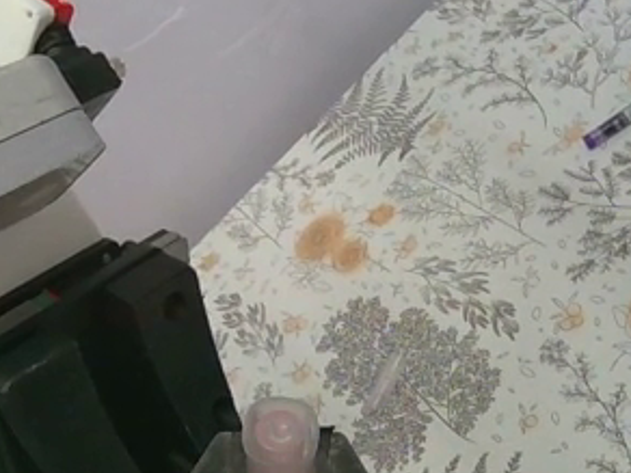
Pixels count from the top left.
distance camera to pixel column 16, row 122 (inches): 6.6
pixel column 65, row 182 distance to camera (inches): 7.6
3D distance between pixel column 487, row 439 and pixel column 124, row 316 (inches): 12.6
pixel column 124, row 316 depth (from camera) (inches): 8.3
